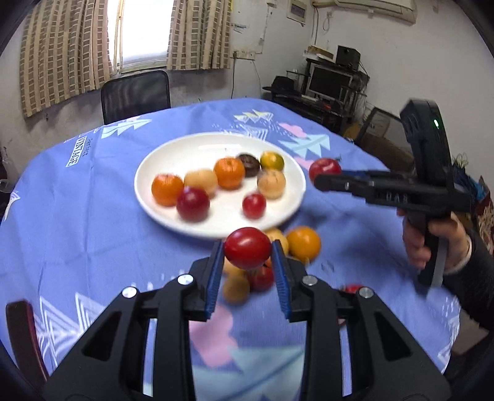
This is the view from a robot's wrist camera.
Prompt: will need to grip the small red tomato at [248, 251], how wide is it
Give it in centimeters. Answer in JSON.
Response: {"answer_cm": 2.8}

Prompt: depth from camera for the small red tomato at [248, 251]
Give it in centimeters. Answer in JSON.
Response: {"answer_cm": 11.0}

